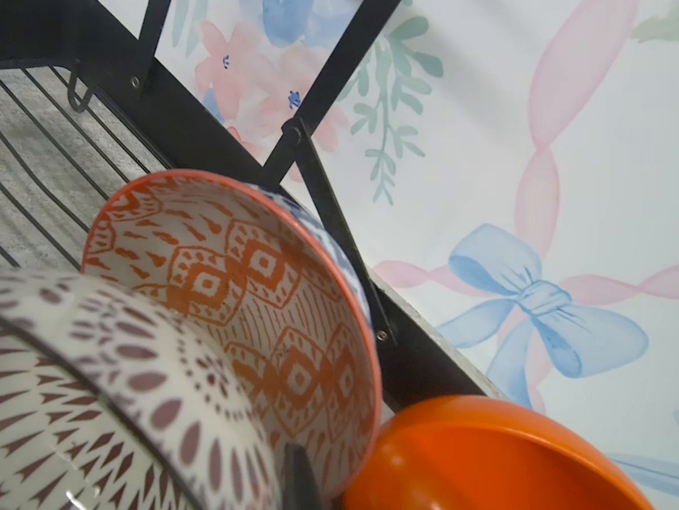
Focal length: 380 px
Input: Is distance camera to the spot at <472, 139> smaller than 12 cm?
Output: No.
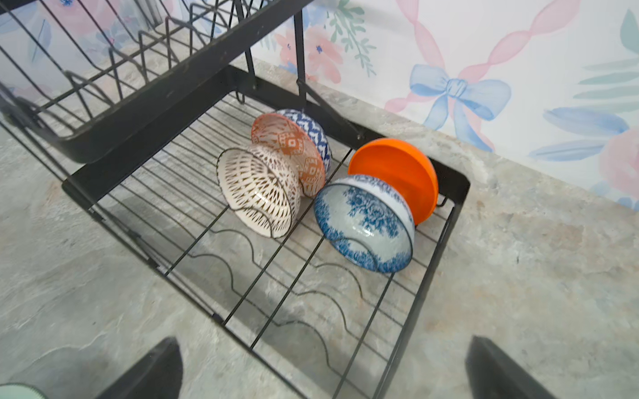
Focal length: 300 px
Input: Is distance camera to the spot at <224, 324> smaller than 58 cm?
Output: Yes.
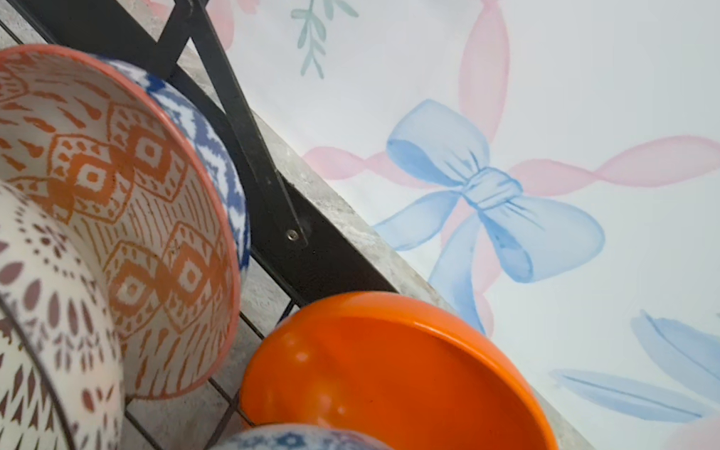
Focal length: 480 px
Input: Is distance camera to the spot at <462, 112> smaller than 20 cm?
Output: No.
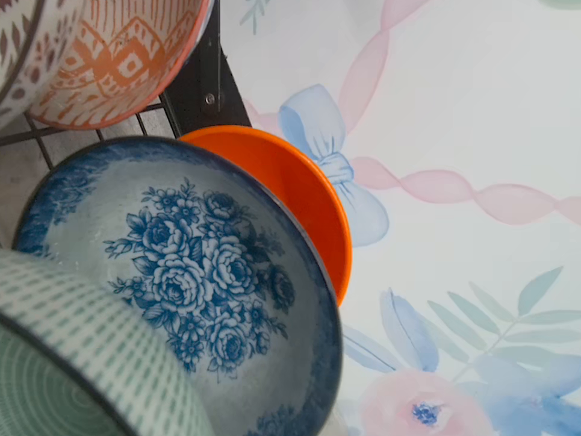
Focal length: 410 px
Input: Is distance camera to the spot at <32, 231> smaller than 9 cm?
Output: No.
